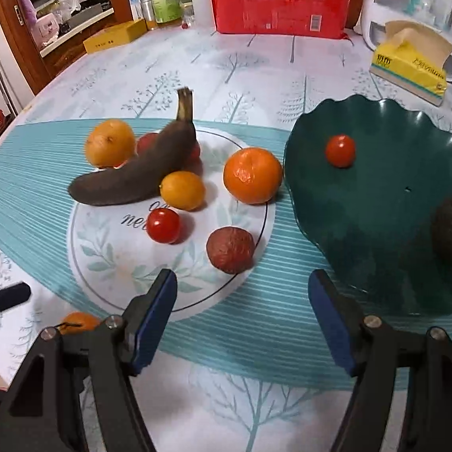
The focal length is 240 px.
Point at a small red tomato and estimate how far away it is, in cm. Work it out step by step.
Position in the image: (163, 221)
Edges: (163, 208), (163, 243)
Apparent span = 243 - 208 = 35 px
True span ≈ 2.6 cm
Distance from the camera = focal length · true span / apparent span = 240 · 2.6 / 35 = 17.8 cm
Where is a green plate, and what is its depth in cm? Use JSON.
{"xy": [366, 214], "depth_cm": 18.2}
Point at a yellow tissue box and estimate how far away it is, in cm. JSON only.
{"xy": [123, 33], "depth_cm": 45.9}
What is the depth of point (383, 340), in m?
0.062
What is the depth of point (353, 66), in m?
0.332
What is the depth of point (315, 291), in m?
0.105
